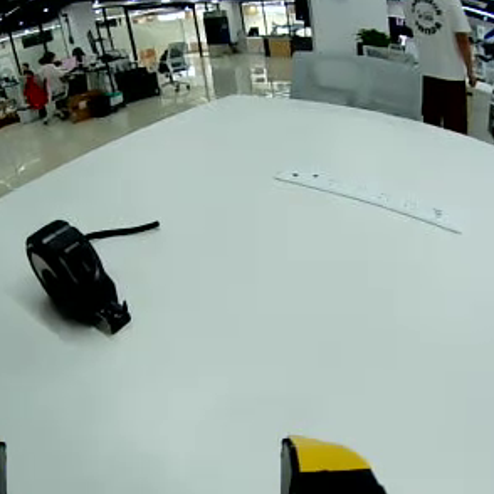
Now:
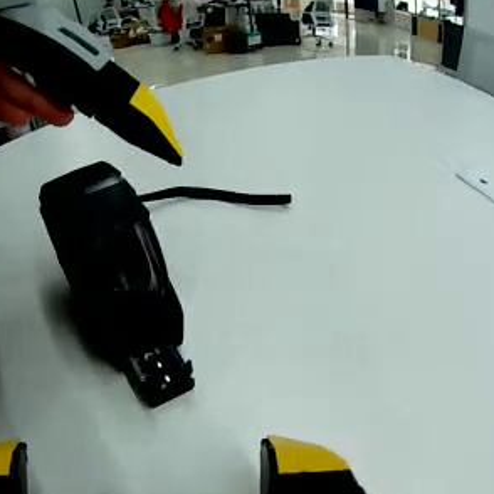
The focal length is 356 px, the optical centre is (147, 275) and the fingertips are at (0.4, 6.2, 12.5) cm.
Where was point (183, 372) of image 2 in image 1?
[124, 311]
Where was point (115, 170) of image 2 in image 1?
[65, 222]
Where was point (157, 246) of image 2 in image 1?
[95, 252]
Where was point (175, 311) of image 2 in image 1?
[112, 288]
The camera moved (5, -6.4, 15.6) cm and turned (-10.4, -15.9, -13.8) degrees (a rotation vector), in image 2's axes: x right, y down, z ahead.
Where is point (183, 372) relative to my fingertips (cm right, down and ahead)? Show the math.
In image 1: (124, 311)
Lens distortion: small
With the camera's turn undone = (124, 311) rotated by (10.4, 15.9, 13.8) degrees = (223, 252)
Disparity in y = 252 - 372 = -120 px
Pixels from centre = 252 - 275 = -23 px
Depth = (focal length * move down - pixels from centre * move ahead) / disparity = (356 * (-6.4) - (-23) * 15.6) / (-120) = (-2278.4 - (-358.8)) / (-120) = -1919.6 / (-120) = 16.0 cm
Right of the camera: about 1.7 cm
Down from the camera: about 4.5 cm
Offset = (right, down, depth) - fingertips = (1.7, 4.5, 16.0) - (0.4, 6.2, 12.5) = (1.3, -1.7, 3.5) cm
If I closed now, would that point be between the fingertips? no
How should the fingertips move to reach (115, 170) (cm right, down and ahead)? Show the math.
In image 1: (65, 222)
Lens distortion: small
With the camera's turn undone = (65, 222) rotated by (10.4, 15.9, 13.8) degrees = (186, 148)
Disparity in x = 186 - 115 = 71 px
Pixels from centre = 186 - 147 = 39 px
Depth = (focal length * move right - pixels from centre * move ahead) / disparity = (356 * 5 - 39 * 15.6) / 71 = (1780 - 608.4) / 71 = 1171.6 / 71 = 16.5 cm
Right of the camera = (x - centre x) * depth / focal length = (115 - 147) * 16.5 / 356 = -1.5 cm
Down from the camera = (y - centre y) * depth / focal length = (170 - 275) * 16.5 / 356 = -4.9 cm
Offset = (right, down, depth) - fingertips = (-1.5, -4.9, 16.5) - (0.4, 6.2, 12.5) = (-1.9, -11.1, 4.0) cm
If I closed now, would that point be between the fingertips? no
